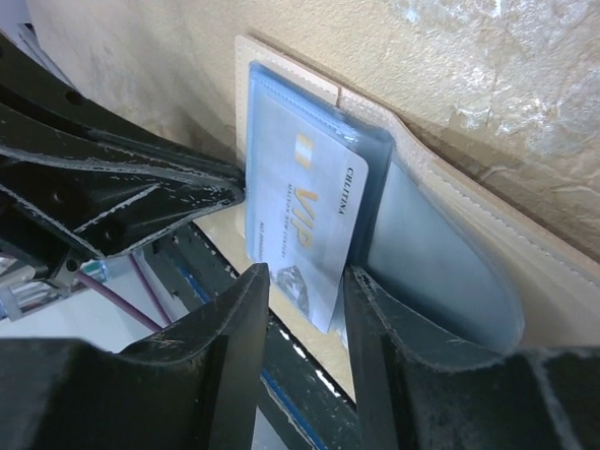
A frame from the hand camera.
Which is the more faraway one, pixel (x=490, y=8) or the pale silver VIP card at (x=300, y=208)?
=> The pale silver VIP card at (x=300, y=208) is the more distant one.
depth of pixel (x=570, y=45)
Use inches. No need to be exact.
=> It's about 3 in away.
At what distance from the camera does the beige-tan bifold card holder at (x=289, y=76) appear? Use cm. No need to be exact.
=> Its depth is about 14 cm.
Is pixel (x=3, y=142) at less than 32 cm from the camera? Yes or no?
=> Yes.
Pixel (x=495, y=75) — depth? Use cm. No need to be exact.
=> The depth is 9 cm.
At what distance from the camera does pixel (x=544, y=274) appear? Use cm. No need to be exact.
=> It's about 10 cm away.
